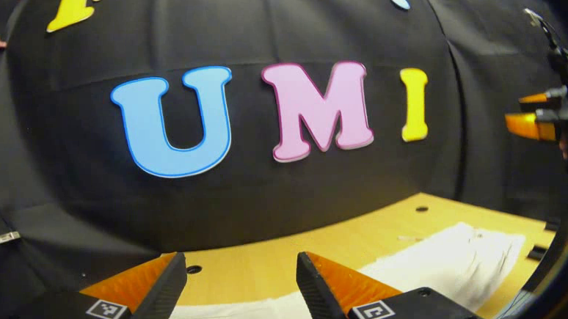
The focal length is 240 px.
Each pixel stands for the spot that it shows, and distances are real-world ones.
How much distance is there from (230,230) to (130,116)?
0.500 meters

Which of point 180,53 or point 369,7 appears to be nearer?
point 180,53

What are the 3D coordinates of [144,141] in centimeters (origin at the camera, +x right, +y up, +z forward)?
(-33.7, 4.9, 49.6)

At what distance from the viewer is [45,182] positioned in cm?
42.0

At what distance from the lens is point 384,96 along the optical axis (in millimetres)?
672

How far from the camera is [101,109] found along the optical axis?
0.443m

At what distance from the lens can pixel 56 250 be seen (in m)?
0.439

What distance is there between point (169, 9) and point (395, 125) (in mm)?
764

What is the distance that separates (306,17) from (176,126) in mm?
487

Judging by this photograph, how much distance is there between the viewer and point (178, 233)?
68.4cm

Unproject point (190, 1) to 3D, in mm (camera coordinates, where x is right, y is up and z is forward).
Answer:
(-218, 460, 436)

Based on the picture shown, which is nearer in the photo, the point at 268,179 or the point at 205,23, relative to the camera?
the point at 205,23

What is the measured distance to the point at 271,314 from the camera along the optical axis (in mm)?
432

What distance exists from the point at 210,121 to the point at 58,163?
47.5 cm

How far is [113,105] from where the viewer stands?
1.484 feet

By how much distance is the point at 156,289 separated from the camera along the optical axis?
0.081 m

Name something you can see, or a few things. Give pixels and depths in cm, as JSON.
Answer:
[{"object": "wooden table", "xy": [279, 248], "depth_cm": 78.7}]
